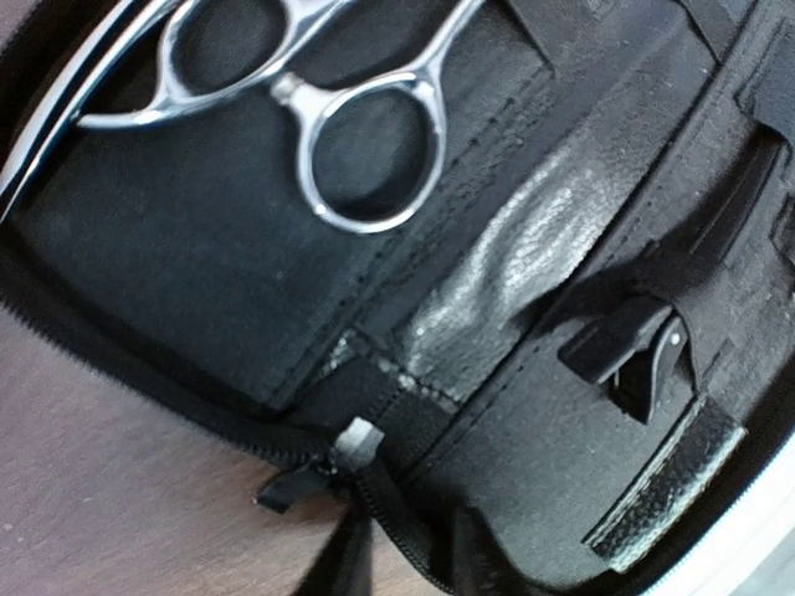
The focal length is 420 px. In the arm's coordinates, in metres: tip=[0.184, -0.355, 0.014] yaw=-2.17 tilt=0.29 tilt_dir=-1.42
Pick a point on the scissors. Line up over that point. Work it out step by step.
Scissors: pixel (313, 104)
Where the gripper would land: (412, 527)
Error right in the image ≈ -0.019 m
Error up in the image ≈ 0.092 m
Image right, in the arm's axes = (cos(yaw), sin(yaw)) = (cos(-2.17), sin(-2.17)) = (-0.564, -0.826)
Image up, in the arm's axes = (-sin(yaw), cos(yaw)) = (0.826, -0.564)
Move = error right × image right + error up × image up = -0.019 × (-0.564, -0.826) + 0.092 × (0.826, -0.564) = (0.087, -0.036) m
New position = tip + move = (0.184, -0.355) + (0.087, -0.036) = (0.271, -0.391) m
Length of the move = √(0.087² + (-0.036)²) = 0.094 m
Lined up before the move (within 0.02 m)? 0.094 ≥ 0.02, so no
